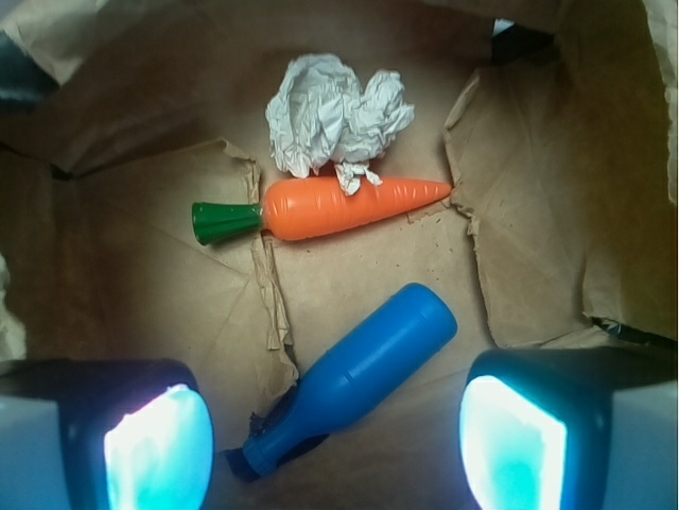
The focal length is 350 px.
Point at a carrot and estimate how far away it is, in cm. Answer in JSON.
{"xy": [298, 209], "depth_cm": 15.8}
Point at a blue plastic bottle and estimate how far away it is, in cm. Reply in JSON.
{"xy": [368, 363], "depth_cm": 15.2}
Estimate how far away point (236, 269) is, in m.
0.176
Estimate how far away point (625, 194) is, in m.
0.153
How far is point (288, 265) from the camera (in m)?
0.179
